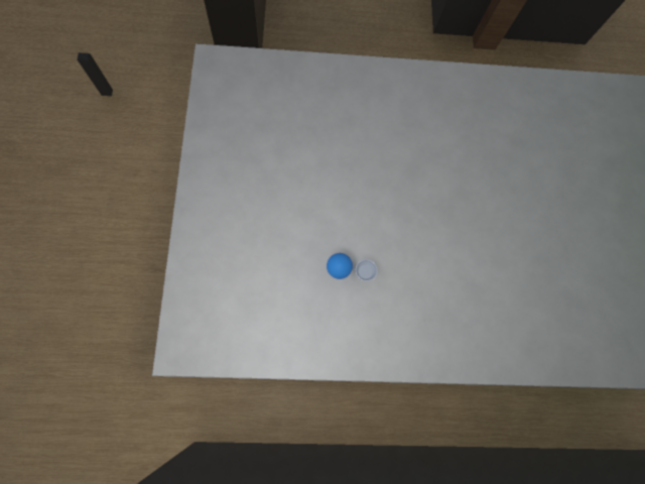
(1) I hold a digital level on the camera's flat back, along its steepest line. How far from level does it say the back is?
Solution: 17 deg.
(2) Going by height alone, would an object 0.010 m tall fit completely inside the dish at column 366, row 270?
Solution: Yes.
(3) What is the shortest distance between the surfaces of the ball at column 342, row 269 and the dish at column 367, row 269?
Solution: 0.010 m.
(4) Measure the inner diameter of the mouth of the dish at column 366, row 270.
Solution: 0.053 m.
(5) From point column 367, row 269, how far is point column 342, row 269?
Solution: 0.096 m.
